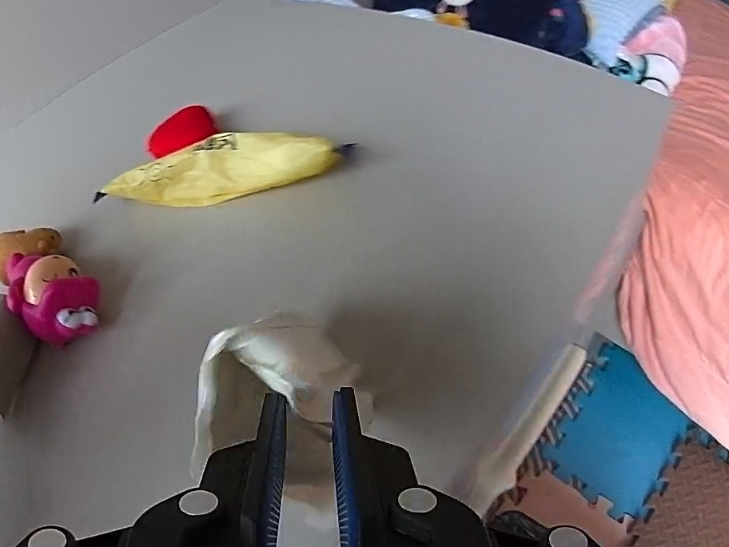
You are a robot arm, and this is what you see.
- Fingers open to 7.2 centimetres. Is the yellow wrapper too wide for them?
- Nope.
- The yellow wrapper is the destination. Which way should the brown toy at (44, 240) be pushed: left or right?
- Right.
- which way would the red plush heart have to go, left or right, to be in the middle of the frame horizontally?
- Right.
